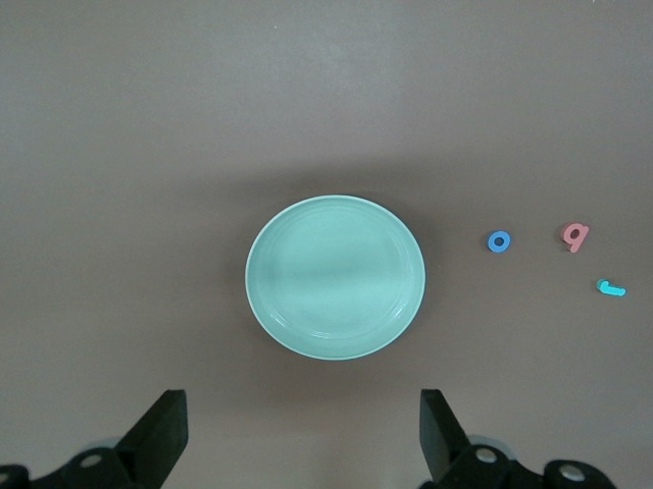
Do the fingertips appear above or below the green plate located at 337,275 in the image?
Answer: In the image, the fingertips are below the green plate located at 337,275.
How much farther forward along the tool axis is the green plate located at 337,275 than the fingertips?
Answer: I'd say 11.5 inches.
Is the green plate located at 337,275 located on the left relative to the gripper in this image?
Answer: no
